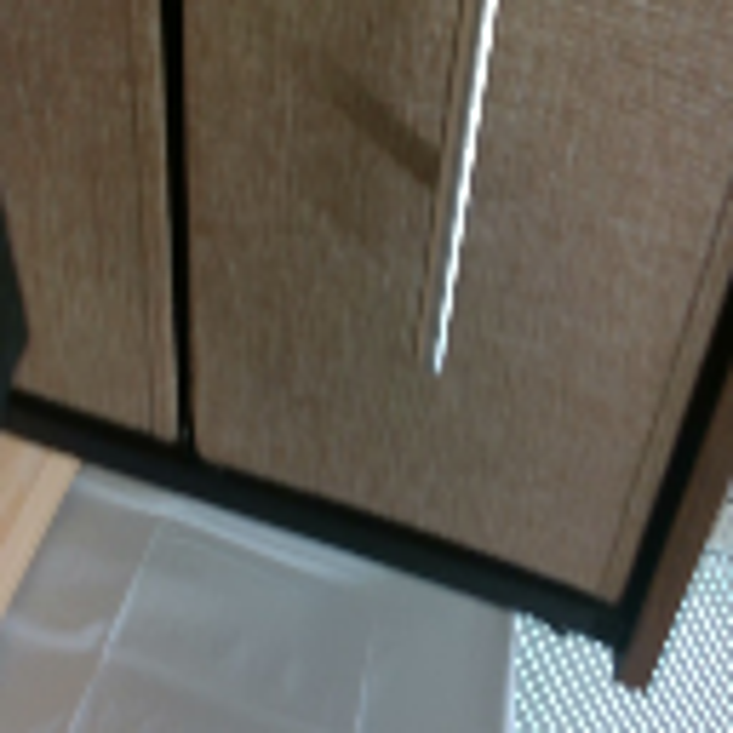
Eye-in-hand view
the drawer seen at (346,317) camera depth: 27.1 centimeters
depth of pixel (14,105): 27.2 centimeters
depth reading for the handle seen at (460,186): 20.8 centimeters
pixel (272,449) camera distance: 30.7 centimeters
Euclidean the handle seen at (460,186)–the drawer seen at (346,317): 7.7 centimeters
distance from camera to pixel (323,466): 30.4 centimeters
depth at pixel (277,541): 77.0 centimeters
